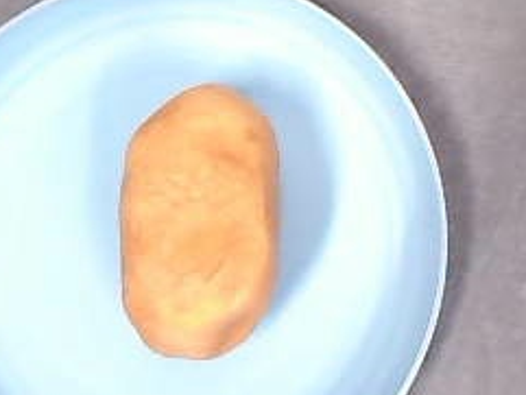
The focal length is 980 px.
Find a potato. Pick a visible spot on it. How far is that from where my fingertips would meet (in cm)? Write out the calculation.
Where the fingertips would meet: pixel (304, 302), depth ~ 13.4 cm
Potato: pixel (197, 212), depth ~ 31.1 cm
Forward = object depth - fingertip depth = 31.1 - 13.4 = 17.7 cm
Right of the fingertips ~ -3.4 cm
Down from the fingertips ~ 0.6 cm
Distance = sqrt(forward**2 + right**2 + down**2) = sqrt(17.7**2 + (-3.4)**2 + 0.6**2) = 18.0 cm
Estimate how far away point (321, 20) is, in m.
0.364
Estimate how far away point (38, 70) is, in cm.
37.6
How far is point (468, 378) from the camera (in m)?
0.348
